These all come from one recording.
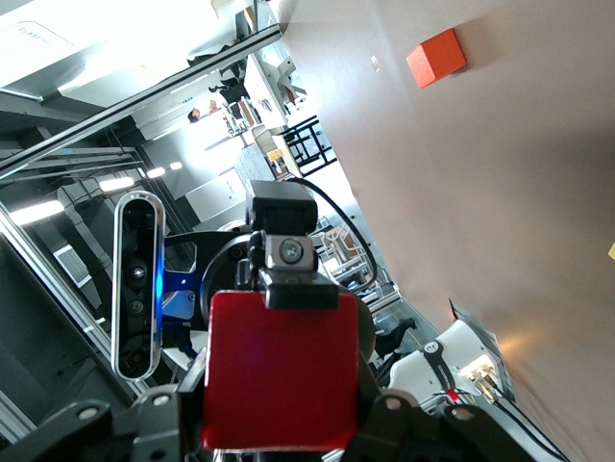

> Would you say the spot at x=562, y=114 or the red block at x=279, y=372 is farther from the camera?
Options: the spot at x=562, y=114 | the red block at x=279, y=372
the spot at x=562, y=114
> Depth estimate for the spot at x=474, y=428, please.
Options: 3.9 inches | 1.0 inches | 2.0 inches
3.9 inches
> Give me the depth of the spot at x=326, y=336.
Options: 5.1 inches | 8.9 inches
5.1 inches
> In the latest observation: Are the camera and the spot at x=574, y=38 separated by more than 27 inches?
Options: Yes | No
No
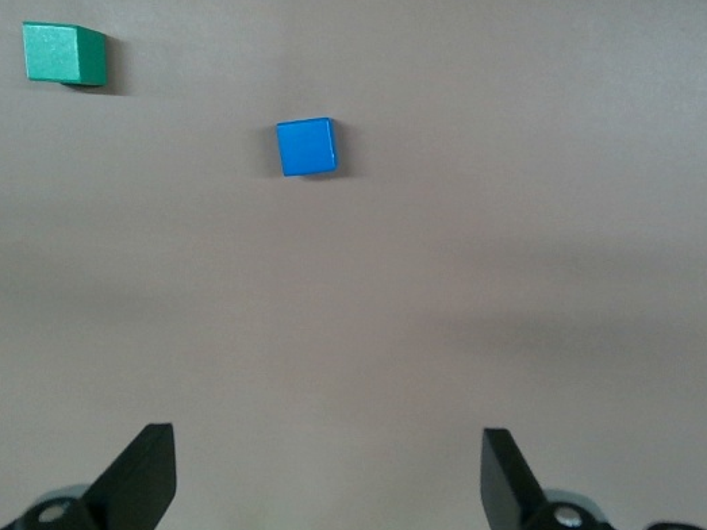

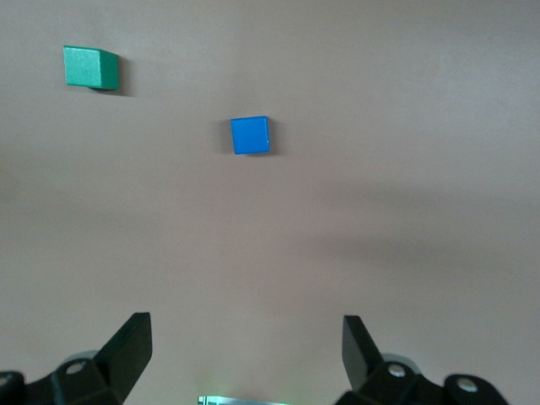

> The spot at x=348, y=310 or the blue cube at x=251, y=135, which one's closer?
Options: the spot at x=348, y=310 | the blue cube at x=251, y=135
the blue cube at x=251, y=135
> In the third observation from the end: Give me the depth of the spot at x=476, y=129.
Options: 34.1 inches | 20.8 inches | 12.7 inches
20.8 inches
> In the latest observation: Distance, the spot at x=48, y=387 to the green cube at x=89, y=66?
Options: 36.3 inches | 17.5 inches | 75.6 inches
17.5 inches
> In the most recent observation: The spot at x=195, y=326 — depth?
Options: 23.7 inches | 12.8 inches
23.7 inches
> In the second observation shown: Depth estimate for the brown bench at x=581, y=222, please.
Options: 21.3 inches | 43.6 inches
21.3 inches
